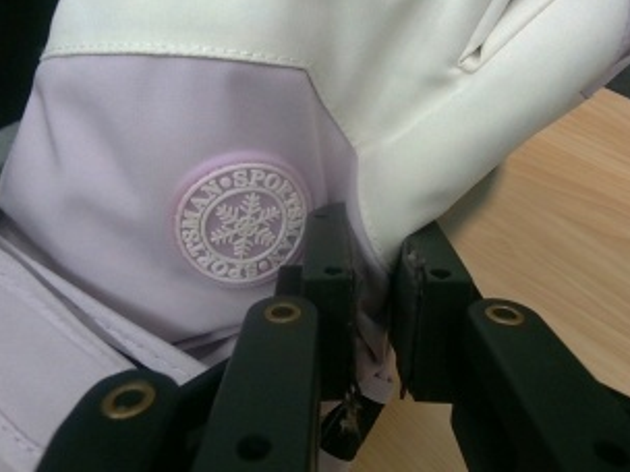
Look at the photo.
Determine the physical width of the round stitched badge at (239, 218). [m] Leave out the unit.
0.025
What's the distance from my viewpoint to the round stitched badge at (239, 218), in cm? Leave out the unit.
8.9
